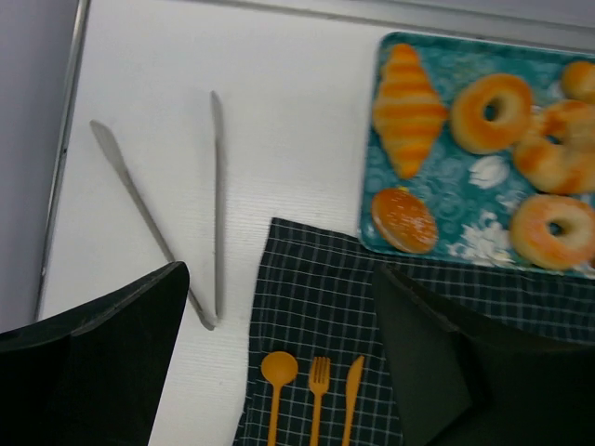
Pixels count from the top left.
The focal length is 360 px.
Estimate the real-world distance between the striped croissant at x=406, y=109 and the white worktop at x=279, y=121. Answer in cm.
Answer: 14.8cm.
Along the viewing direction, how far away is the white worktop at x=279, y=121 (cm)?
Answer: 44.0cm.
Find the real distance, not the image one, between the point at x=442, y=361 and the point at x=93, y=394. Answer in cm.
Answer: 8.0cm.
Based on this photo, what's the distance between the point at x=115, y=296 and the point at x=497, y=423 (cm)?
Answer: 9.7cm.
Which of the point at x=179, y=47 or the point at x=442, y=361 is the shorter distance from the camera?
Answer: The point at x=442, y=361.
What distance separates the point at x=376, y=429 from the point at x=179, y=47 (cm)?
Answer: 51.8cm.
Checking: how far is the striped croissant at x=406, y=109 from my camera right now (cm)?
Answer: 39.1cm.
